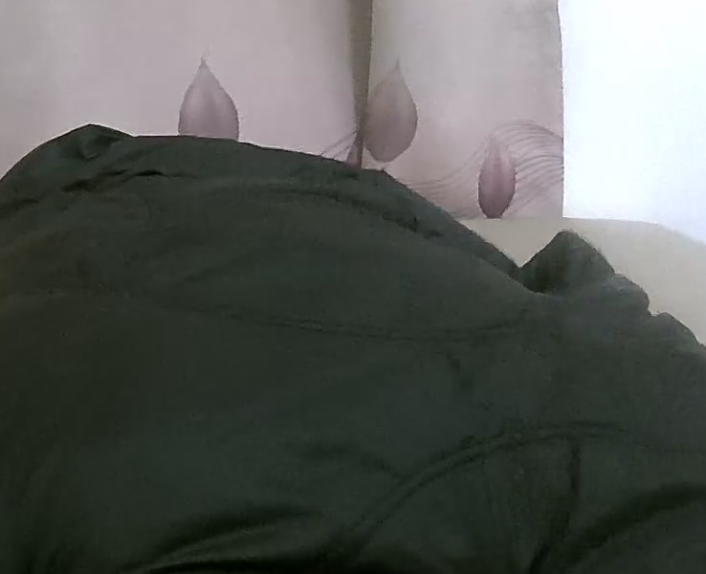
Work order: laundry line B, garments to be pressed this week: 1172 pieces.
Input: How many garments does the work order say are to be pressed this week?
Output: The work order lists 1172 pieces to be pressed this week.
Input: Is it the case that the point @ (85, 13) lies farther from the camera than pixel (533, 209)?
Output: No.
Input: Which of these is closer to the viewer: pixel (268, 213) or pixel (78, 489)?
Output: Pixel (78, 489).
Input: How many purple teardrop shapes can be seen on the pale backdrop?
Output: Three
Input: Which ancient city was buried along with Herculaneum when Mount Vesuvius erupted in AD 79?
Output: The Roman city of Pompeii was buried in that eruption.
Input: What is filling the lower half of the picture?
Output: It is a large piece of dark green cloth with seams, possibly a garment.
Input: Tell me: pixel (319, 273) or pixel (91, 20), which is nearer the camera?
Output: Pixel (319, 273).
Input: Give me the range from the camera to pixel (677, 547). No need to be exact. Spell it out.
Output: Sixteen centimetres.
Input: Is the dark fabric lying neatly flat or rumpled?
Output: Rumpled, with creases
